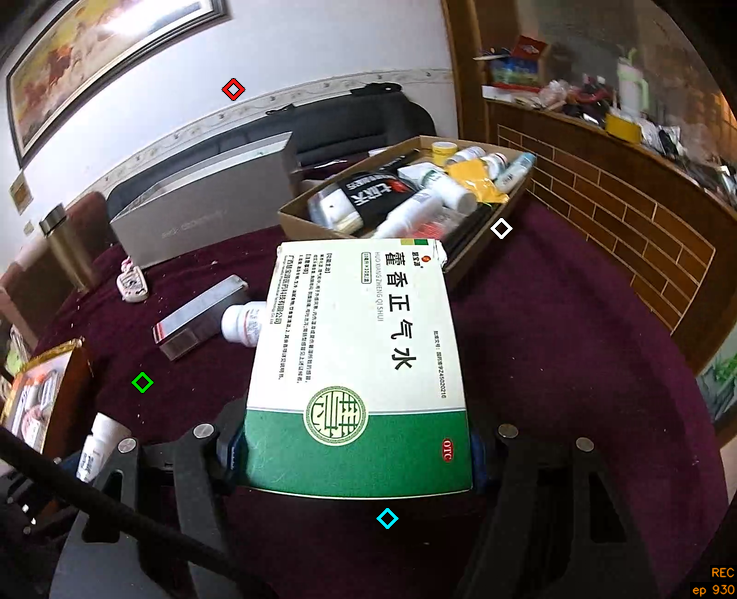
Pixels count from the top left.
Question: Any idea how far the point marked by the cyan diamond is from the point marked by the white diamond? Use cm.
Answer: 28.3cm

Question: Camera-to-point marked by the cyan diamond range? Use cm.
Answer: 11.2cm

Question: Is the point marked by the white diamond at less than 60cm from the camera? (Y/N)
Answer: Y

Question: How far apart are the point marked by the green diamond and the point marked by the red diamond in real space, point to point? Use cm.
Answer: 156.0cm

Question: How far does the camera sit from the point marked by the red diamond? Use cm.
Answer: 108.5cm

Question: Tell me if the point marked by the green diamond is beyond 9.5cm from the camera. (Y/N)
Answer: Y

